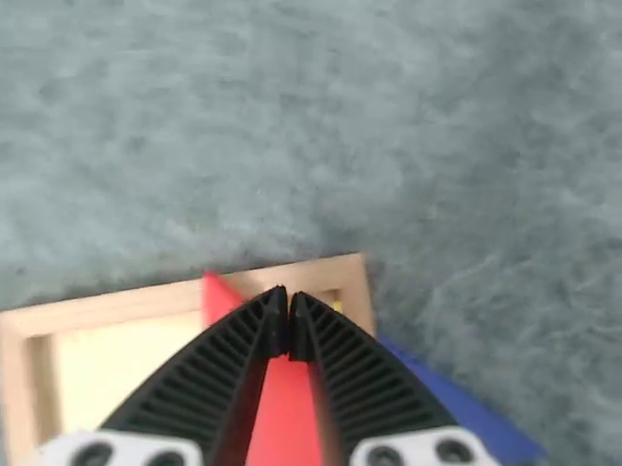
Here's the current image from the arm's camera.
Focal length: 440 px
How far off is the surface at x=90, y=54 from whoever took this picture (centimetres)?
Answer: Maybe 15.6 centimetres.
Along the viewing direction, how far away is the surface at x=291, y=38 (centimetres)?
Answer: Close to 15.6 centimetres.
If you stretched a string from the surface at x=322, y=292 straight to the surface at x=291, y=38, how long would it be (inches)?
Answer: I'd say 3.6 inches.
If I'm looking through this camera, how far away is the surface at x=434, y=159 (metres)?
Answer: It's roughly 0.154 metres from the lens.
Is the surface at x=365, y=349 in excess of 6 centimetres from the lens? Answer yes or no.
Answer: Yes
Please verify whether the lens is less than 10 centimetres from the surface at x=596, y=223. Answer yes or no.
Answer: No
